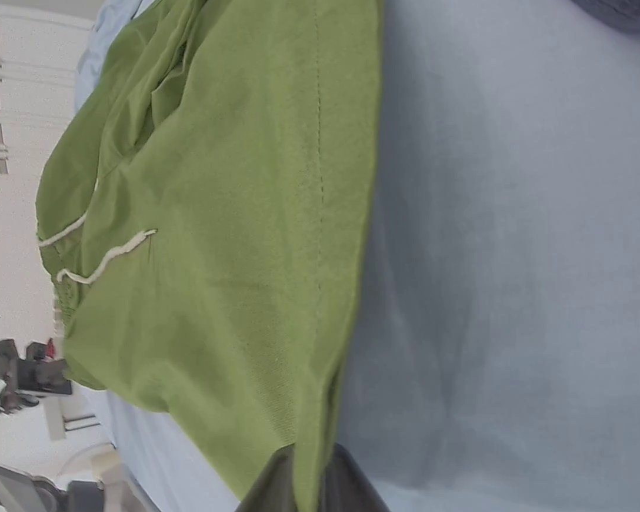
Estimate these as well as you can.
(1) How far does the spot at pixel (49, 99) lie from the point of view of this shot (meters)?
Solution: 1.165
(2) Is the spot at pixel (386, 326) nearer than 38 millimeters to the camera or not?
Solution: No.
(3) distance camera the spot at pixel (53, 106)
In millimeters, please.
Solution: 1219
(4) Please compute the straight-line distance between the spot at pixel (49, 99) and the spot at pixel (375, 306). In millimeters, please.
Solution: 1973
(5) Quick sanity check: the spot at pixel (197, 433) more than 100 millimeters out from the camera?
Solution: Yes.
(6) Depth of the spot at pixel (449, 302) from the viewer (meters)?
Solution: 0.075
